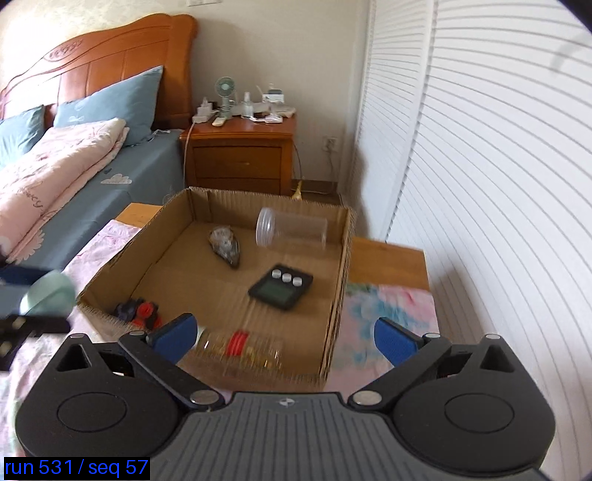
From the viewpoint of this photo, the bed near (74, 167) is 70.6 centimeters away.
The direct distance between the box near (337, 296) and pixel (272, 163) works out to 96.1 centimeters.
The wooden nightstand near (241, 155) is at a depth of 108.3 centimeters.
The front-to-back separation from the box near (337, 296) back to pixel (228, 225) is 17.5 centimeters.
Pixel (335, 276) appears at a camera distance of 34.2 centimeters.
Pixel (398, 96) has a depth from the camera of 72.0 centimeters.
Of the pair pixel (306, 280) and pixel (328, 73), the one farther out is pixel (328, 73).
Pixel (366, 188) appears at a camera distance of 117.1 centimeters.
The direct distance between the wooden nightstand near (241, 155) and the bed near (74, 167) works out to 66.7 centimeters.
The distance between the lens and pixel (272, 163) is 110.7 centimeters.
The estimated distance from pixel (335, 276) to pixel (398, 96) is 71.2 centimeters.
